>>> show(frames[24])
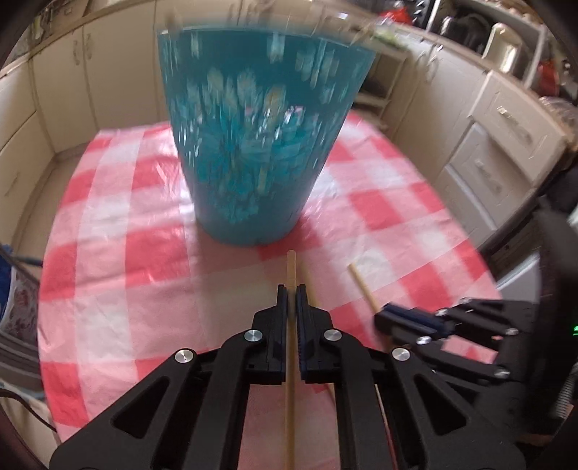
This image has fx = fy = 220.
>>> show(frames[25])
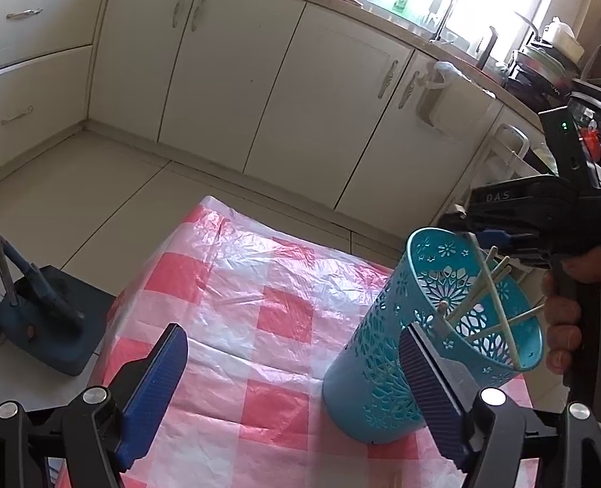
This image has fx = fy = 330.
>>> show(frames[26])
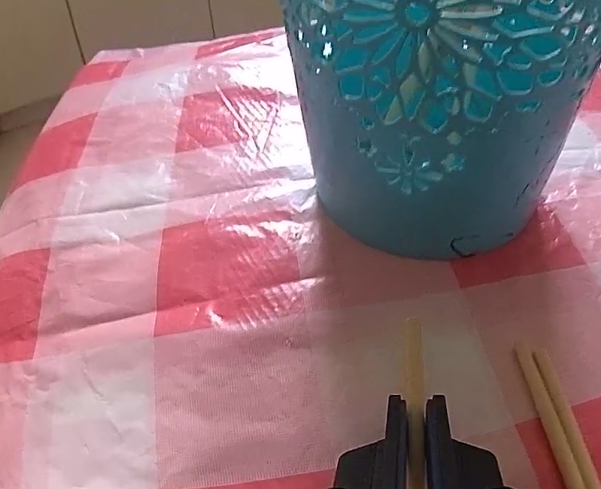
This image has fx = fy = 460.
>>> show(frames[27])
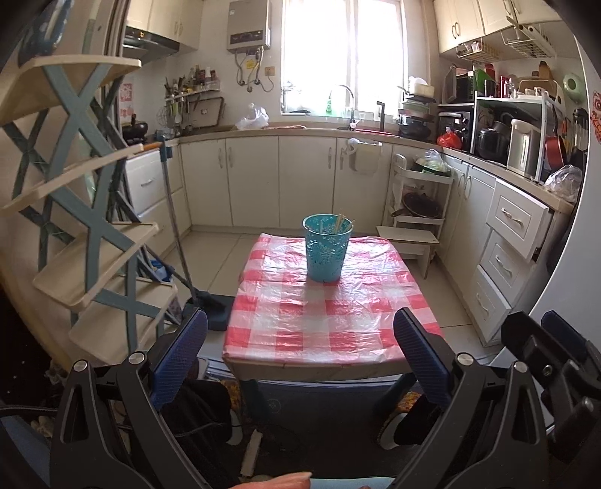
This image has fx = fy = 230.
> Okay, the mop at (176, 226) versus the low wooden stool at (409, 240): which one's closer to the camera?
mop
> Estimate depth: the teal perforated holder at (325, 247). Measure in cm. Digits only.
57.7
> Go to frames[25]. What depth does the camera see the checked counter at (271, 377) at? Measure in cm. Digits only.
27.3
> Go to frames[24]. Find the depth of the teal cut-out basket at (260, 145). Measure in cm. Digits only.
9.8
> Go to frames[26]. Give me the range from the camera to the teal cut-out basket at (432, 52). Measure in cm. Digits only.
10.6
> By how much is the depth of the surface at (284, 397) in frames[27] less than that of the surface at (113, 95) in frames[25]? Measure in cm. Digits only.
36.5
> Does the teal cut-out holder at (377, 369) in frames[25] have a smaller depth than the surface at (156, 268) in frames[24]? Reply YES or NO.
NO.
